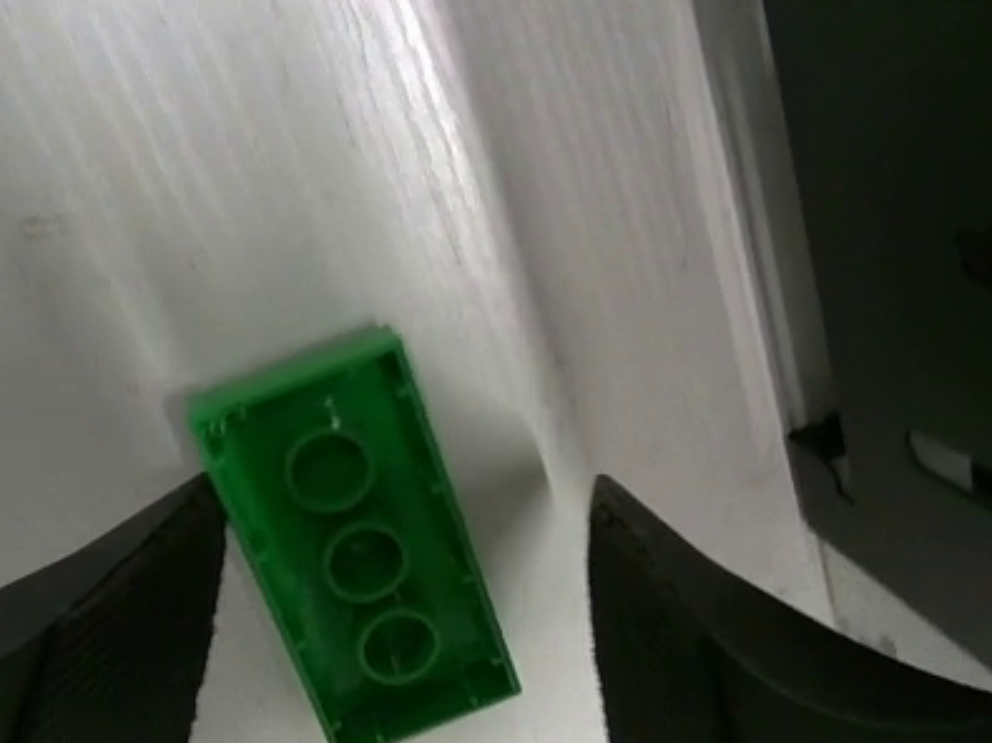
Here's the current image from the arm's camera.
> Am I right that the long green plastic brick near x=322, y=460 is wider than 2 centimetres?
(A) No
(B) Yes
B
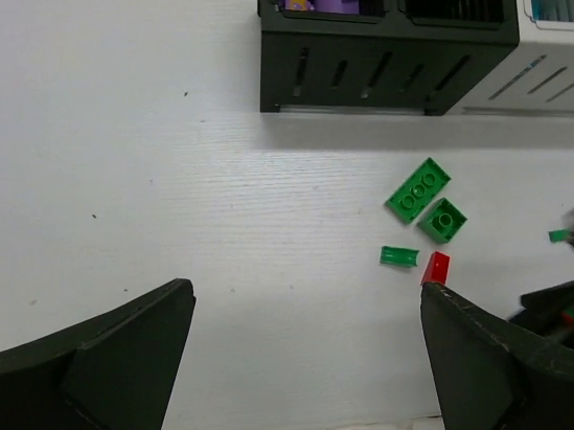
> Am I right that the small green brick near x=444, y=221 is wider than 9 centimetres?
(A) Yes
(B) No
B
